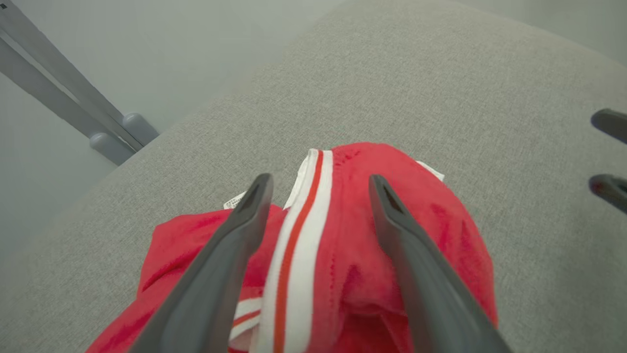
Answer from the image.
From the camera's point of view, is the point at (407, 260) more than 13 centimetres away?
no

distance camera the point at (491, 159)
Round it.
23 centimetres, roughly.

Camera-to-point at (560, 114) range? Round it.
About 26 centimetres from the camera.

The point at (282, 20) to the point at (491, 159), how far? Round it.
They're about 65 centimetres apart.

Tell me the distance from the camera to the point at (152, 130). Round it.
Somewhere near 55 centimetres.

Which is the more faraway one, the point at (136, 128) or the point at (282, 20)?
The point at (282, 20).

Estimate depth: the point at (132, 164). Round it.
Somewhere near 27 centimetres.

